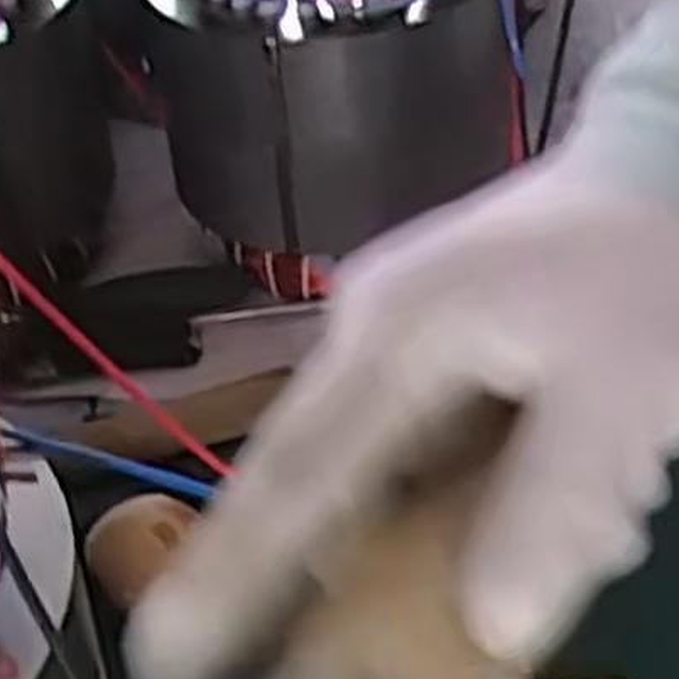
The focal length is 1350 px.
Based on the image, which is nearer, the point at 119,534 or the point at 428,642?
the point at 428,642

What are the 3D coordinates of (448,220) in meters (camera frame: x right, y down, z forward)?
(0.022, -0.024, 0.279)

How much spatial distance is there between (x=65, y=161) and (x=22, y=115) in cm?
3.4

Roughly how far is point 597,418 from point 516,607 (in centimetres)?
3.7

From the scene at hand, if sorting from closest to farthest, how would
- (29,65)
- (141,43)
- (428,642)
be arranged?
(428,642)
(29,65)
(141,43)

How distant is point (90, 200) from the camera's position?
2.062ft

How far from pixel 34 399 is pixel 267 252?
0.123 meters

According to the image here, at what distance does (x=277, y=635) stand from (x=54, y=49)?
0.407m

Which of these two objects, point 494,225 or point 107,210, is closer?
point 494,225

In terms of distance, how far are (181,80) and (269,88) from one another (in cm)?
4.1

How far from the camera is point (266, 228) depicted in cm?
59.8

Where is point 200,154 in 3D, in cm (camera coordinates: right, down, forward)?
(-6.0, -7.9, 58.3)

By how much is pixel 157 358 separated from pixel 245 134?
106 millimetres

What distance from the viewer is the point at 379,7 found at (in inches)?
21.49

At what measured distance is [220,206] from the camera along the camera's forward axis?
1.964 ft

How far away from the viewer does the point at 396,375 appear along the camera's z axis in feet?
0.813

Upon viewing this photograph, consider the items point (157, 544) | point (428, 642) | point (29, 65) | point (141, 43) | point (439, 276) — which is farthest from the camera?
point (141, 43)

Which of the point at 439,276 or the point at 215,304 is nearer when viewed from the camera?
the point at 439,276

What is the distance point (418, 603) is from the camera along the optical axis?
0.236 m

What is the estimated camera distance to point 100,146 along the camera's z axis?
624 millimetres

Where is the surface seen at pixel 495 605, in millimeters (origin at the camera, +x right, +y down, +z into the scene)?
(27, 46, 230)

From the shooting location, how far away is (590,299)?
0.248m

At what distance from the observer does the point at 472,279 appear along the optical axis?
25.8 cm
